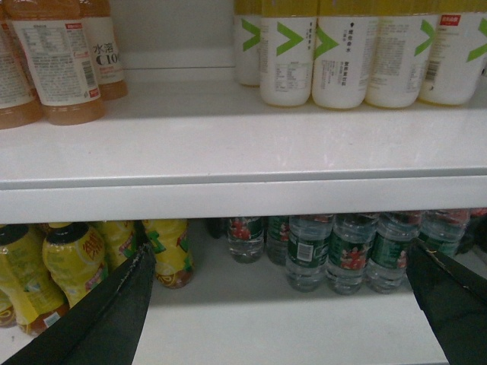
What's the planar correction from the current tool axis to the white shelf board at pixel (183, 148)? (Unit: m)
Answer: Left: 0.069 meters / down: 0.042 meters.
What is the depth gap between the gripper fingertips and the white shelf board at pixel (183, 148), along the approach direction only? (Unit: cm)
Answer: 19.2 centimeters.
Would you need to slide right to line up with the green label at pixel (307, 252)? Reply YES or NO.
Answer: YES.
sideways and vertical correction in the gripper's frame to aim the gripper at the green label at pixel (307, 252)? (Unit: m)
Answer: Right: 0.078 meters / down: 0.240 meters.
